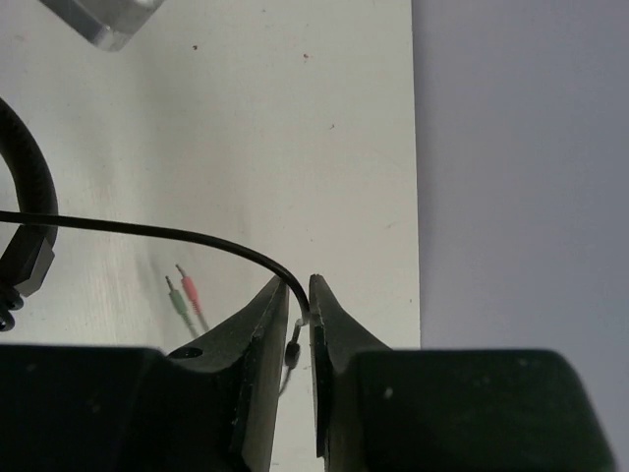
Prompt: Left or right: where is the headphones relative to the jaws?
Response: left

Prompt: In gripper-forward terms, how far away is the headphones from the tips?
Response: 0.016 m

